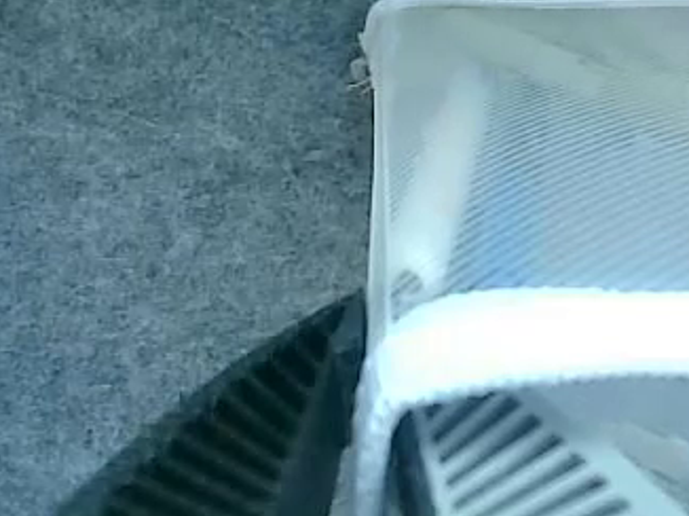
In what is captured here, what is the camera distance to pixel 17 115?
0.907 ft

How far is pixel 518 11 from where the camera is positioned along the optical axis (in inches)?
10.70

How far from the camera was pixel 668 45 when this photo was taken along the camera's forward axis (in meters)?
0.262

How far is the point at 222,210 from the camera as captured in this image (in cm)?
27.6

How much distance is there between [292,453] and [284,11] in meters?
0.194

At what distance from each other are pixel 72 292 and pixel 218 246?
0.140ft

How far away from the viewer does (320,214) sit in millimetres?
276

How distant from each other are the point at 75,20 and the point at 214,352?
0.339 feet

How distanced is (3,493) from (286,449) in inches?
7.76

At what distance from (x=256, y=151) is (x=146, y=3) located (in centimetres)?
5.3

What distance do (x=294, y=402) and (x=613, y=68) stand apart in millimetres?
179

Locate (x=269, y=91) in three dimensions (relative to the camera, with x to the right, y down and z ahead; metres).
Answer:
(-0.022, -0.048, 0.276)

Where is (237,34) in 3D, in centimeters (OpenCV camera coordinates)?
(-3.1, -6.5, 27.6)

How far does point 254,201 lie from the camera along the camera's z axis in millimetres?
276

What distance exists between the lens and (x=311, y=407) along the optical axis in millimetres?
114

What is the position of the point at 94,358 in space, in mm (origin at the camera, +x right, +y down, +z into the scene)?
(-70, 28, 277)

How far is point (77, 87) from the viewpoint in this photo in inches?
10.88

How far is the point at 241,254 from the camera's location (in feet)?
0.907
